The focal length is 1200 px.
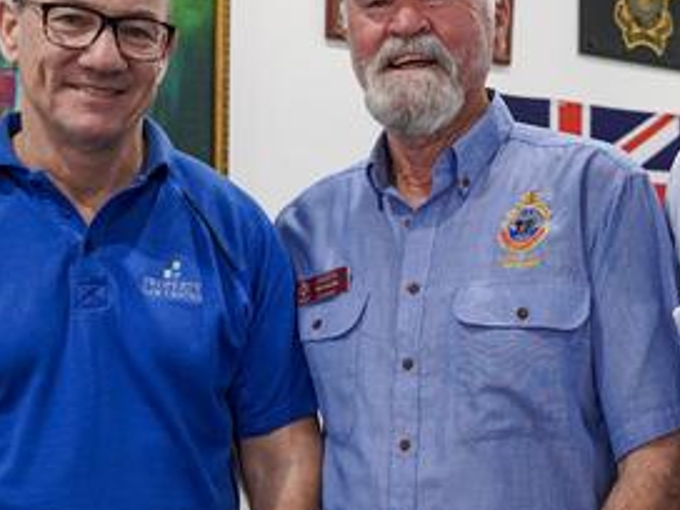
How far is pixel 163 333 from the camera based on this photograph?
62.5 inches

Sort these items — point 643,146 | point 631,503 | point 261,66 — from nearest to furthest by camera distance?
point 631,503
point 261,66
point 643,146

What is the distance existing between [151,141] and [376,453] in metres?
0.55

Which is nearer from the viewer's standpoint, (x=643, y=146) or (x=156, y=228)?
(x=156, y=228)

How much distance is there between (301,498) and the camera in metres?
1.67

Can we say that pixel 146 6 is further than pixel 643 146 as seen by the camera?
No

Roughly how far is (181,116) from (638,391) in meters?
1.43

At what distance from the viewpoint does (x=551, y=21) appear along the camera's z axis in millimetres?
3435

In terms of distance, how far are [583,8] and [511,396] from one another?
7.38ft

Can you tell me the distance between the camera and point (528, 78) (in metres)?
3.39

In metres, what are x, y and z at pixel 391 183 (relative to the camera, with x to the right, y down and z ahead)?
(0.07, -0.10, 1.70)

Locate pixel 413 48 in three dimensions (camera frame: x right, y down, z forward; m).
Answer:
(0.10, -0.28, 1.63)

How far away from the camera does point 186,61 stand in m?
2.63

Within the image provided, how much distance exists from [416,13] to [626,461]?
66cm

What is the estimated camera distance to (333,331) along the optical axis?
1.64 meters

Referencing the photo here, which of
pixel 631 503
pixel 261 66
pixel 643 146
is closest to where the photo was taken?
pixel 631 503

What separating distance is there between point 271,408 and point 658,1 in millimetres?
2566

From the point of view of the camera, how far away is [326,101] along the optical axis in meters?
2.97

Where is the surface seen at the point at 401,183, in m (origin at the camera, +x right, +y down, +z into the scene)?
(0.09, -0.10, 1.70)

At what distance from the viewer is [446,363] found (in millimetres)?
1529

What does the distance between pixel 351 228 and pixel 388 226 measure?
0.07m

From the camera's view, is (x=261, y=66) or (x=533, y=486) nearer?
(x=533, y=486)

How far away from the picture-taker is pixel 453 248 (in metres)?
1.58
